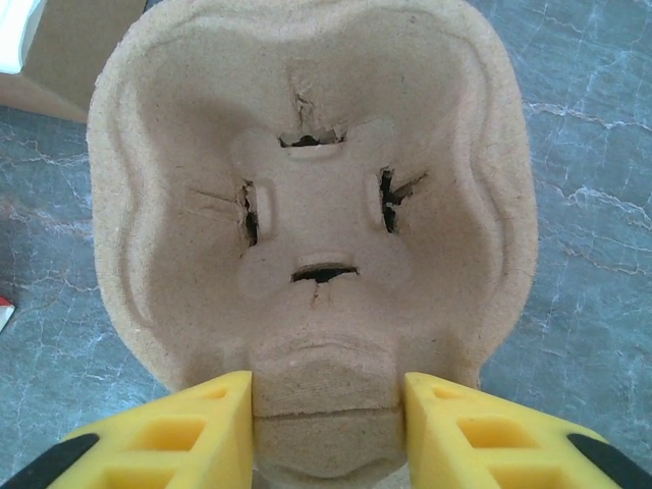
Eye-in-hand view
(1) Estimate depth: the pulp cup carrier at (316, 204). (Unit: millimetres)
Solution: 130 mm
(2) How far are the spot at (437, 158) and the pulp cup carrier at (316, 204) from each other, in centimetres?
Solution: 4.3 cm
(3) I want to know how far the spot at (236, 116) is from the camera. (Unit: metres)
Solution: 0.120 m
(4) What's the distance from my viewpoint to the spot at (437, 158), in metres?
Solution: 0.103 m
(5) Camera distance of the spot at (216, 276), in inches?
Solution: 4.5 in
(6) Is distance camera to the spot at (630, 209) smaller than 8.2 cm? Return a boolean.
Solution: false
